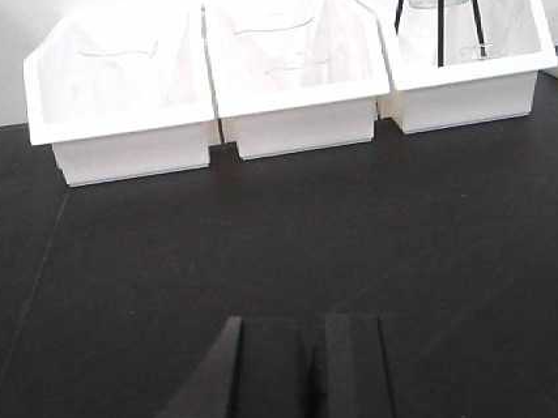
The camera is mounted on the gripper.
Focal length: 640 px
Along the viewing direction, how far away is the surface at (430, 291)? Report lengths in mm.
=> 395 millimetres
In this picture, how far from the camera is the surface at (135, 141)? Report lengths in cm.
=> 57.4 centimetres
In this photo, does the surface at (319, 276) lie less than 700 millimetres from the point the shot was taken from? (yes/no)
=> Yes
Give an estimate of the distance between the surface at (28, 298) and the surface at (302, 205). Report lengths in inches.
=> 8.2 inches
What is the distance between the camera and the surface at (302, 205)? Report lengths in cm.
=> 51.4 centimetres
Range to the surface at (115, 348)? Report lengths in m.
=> 0.386 metres
